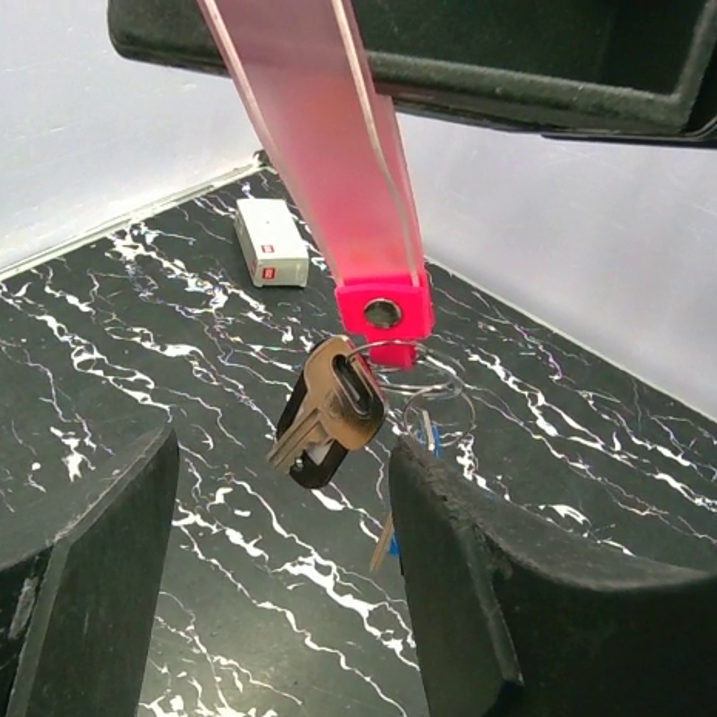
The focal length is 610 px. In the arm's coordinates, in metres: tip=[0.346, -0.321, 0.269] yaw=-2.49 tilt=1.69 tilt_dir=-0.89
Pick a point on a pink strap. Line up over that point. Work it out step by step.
Pink strap: at (293, 53)
Where the gripper would land: (280, 450)
Gap right in the picture ≈ -0.013 m, ignoring height (the point only appears right of the landing spot because of the viewpoint)
Gap up in the picture ≈ -0.007 m, ignoring height (the point only appears above the landing spot because of the viewpoint)
Picture right, in the arm's axes = (cos(yaw), sin(yaw)) = (cos(-2.49), sin(-2.49)) = (-0.795, -0.606)
Picture up, in the arm's axes = (-sin(yaw), cos(yaw)) = (0.606, -0.795)
Move = gap right × picture right + gap up × picture up = -0.013 × (-0.795, -0.606) + (-0.007) × (0.606, -0.795) = (0.006, 0.013) m
New position = tip + move = (0.346, -0.321) + (0.006, 0.013) = (0.352, -0.308) m
Distance to move = √(0.006² + 0.013²) = 0.014 m
Lined up to begin with (within 0.02 m)? 0.014 < 0.02, so yes
